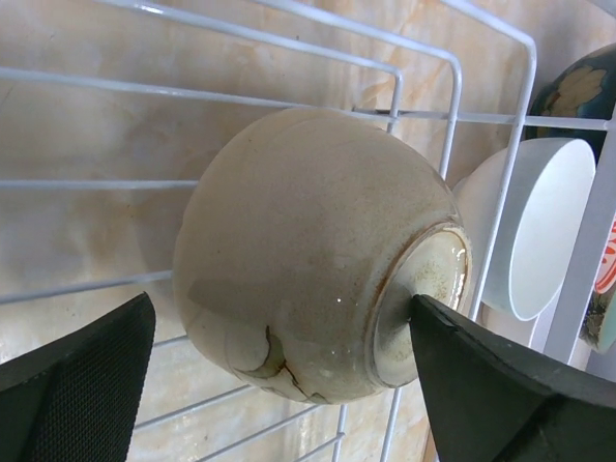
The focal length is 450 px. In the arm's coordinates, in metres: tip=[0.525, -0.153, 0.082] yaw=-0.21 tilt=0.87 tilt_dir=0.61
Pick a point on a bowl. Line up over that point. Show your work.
Bowl: at (321, 235)
Spot straight below the gripper: (281, 306)
Gap right in the image ~ -0.003 m
Gap up in the image ~ 0.029 m
Image right, in the arm's axes = (cos(yaw), sin(yaw)) = (cos(-0.21), sin(-0.21)) = (0.978, -0.208)
Image up, in the arm's axes = (-sin(yaw), cos(yaw)) = (0.208, 0.978)
Move = gap right * image right + gap up * image up = -0.003 * (0.978, -0.208) + 0.029 * (0.208, 0.978) = (0.003, 0.029) m
New position = tip + move = (0.525, -0.153) + (0.003, 0.029) = (0.528, -0.124) m
Distance to move = sqrt(0.003**2 + 0.029**2) = 0.029 m
Lined up already (within 0.02 m)? 0.029 >= 0.02, so no
